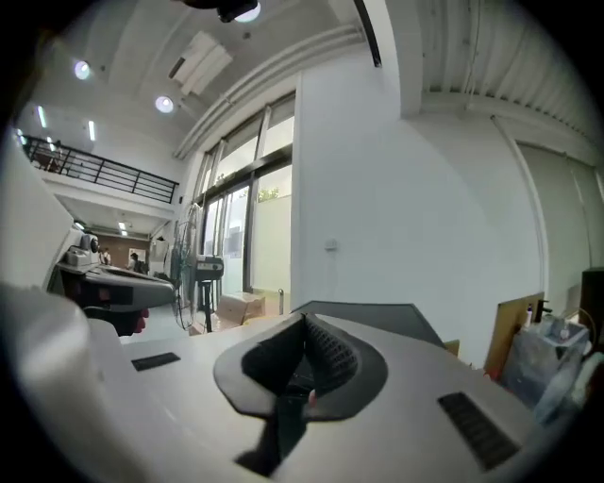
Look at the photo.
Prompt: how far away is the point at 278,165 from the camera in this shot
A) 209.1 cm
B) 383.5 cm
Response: A) 209.1 cm

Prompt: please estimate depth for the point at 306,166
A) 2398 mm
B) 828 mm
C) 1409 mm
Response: C) 1409 mm

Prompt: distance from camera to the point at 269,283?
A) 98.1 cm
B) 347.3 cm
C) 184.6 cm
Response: C) 184.6 cm

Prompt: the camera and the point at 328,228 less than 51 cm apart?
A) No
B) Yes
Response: A) No

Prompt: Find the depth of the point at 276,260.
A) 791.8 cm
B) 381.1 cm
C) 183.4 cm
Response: C) 183.4 cm

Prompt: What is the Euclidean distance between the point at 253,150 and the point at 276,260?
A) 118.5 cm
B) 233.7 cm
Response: B) 233.7 cm

